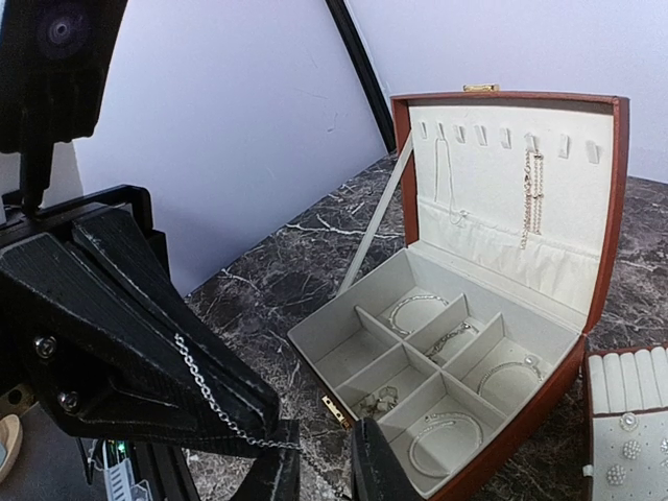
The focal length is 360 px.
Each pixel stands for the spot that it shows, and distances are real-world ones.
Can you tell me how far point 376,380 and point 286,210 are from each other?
0.537 meters

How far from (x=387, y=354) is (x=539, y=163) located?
0.697 ft

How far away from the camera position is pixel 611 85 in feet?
1.229

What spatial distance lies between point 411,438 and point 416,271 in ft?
0.631

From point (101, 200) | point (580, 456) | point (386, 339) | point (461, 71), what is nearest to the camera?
point (101, 200)

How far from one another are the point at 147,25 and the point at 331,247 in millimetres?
555

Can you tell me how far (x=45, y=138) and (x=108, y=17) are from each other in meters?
0.036

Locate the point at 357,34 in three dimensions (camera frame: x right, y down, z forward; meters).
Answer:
(0.079, -0.517, 0.746)

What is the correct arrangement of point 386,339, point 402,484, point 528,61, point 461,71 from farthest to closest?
point 461,71, point 528,61, point 386,339, point 402,484

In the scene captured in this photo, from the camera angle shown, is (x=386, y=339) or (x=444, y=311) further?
(x=386, y=339)

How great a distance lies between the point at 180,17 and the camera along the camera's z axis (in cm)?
56.1

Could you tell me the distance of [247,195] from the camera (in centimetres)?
74.0

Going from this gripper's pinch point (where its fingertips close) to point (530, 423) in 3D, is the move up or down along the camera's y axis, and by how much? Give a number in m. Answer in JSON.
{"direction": "down", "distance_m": 0.074}

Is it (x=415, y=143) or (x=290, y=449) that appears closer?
(x=290, y=449)

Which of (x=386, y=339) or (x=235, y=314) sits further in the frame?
(x=235, y=314)

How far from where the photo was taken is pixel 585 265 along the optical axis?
222 mm

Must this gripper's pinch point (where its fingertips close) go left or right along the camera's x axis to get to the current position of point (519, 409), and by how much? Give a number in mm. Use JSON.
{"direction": "right", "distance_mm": 130}

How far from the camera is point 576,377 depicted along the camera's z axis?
241 mm

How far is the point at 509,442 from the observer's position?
0.204m

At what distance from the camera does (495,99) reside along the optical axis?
247mm

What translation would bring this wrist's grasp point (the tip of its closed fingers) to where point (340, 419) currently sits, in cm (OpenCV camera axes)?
(1.3, 8.0, 16.8)

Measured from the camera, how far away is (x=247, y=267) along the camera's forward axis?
2.157ft

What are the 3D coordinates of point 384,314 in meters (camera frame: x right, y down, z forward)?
(0.070, 0.073, 0.408)

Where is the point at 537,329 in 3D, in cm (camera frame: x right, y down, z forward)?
(18.1, 6.6, 26.4)

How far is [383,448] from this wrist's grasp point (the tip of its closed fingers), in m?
0.024

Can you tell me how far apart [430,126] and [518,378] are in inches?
9.89

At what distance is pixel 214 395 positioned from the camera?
69 millimetres
